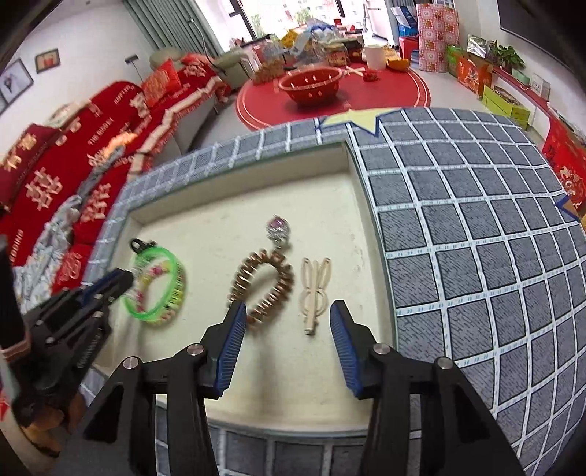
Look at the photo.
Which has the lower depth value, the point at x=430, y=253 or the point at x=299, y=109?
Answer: Pretty sure it's the point at x=430, y=253.
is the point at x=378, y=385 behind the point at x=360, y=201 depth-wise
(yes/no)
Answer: no
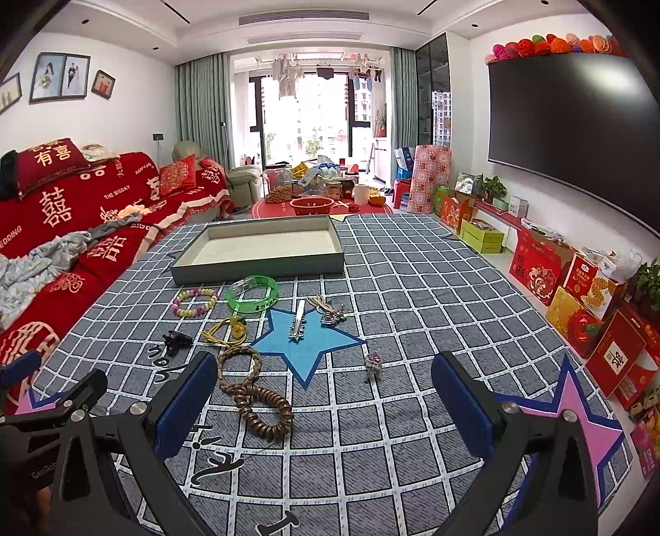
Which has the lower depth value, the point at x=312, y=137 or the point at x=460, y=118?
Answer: Pretty sure it's the point at x=460, y=118.
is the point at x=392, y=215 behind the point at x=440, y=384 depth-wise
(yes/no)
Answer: yes
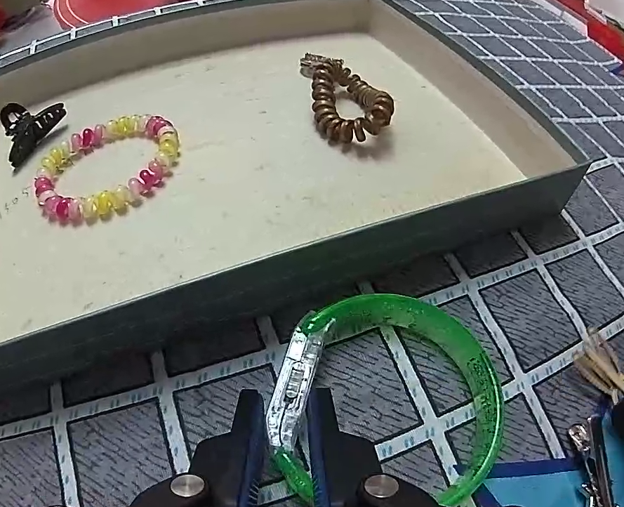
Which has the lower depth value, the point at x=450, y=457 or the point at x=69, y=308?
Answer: Pretty sure it's the point at x=450, y=457.
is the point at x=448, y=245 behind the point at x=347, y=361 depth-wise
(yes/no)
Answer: yes
